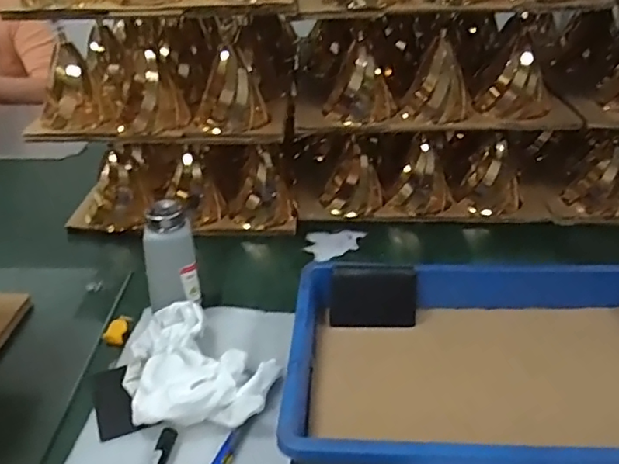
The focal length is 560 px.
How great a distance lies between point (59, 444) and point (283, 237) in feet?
1.23

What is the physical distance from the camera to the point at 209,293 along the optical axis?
0.65m

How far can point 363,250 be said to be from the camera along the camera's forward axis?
0.74 metres

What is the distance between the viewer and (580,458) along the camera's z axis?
0.38 metres

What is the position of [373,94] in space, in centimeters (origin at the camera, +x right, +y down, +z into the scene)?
(8.0, -17.2, 70.1)

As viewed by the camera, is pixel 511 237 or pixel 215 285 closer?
pixel 215 285

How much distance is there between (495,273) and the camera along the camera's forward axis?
22.63 inches

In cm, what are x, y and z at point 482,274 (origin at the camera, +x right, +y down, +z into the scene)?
(17.8, 4.3, 57.5)

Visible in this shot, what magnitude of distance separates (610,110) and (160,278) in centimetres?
57.9

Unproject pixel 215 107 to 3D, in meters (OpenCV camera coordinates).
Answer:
(-0.115, -0.153, 0.687)

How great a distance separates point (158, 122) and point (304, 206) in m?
0.23

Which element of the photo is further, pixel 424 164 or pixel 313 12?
pixel 424 164

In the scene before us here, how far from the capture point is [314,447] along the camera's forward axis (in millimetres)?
396

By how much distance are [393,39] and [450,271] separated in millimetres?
422

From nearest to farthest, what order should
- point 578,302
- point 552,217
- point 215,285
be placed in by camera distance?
point 578,302
point 215,285
point 552,217

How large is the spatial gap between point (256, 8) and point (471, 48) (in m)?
0.41

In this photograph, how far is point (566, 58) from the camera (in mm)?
863

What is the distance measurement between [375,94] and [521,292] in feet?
0.98

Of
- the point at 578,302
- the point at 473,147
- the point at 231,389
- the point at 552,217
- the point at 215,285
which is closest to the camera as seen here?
the point at 231,389

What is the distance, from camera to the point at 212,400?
0.47 metres

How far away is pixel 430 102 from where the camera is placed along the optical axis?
705 millimetres

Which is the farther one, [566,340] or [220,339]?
[220,339]

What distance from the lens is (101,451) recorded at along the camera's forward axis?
0.47 m
